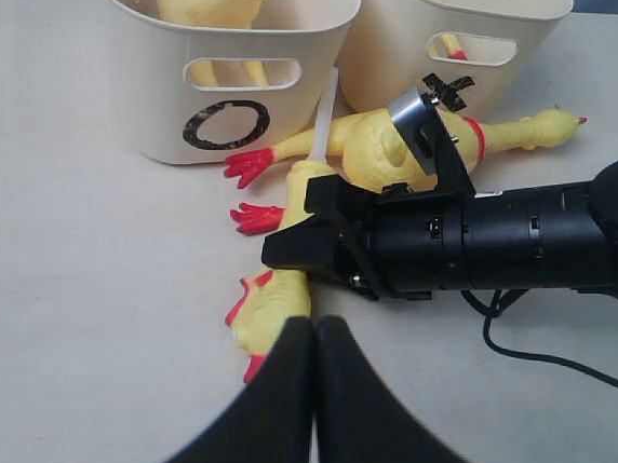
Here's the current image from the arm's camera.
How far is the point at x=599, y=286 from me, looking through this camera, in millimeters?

269 millimeters

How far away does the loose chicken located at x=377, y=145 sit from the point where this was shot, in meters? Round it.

0.39 meters

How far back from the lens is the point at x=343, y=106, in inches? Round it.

21 inches

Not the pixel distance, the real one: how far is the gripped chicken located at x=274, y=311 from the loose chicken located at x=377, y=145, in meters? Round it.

0.15 meters

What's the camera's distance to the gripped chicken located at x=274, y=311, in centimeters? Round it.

34 centimeters

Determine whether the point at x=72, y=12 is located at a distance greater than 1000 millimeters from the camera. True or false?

False

